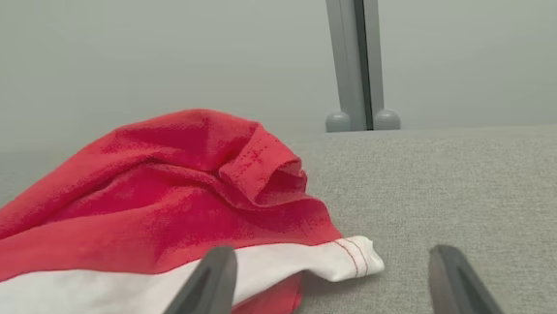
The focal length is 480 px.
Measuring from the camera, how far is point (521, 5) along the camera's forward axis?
1.951 feet

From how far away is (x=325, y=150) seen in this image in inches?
14.63

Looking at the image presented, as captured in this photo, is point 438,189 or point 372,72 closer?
point 438,189

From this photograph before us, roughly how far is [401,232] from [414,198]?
0.121ft

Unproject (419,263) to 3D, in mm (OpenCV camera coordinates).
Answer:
(73, 54, 236)

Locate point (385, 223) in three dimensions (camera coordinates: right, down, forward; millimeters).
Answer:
(62, 39, 272)

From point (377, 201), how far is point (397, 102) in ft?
1.44

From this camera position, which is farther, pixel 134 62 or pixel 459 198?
pixel 134 62

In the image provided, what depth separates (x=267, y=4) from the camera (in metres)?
0.68

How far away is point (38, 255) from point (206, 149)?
0.268ft

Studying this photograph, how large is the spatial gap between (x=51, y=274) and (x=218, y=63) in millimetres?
598

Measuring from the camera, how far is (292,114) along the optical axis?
0.76m

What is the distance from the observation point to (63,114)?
87.1 centimetres

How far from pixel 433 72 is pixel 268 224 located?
0.51m

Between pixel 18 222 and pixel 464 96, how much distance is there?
0.60m

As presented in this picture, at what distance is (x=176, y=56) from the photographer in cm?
75.9

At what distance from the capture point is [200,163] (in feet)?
0.74

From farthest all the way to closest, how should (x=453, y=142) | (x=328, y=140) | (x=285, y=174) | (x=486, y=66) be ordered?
(x=486, y=66)
(x=328, y=140)
(x=453, y=142)
(x=285, y=174)

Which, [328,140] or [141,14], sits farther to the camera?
[141,14]

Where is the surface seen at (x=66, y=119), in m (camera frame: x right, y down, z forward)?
(-0.364, -0.061, 0.873)

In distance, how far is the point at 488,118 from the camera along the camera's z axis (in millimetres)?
671

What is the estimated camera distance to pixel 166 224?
20.7 centimetres

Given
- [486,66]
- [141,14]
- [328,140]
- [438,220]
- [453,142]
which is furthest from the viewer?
[141,14]
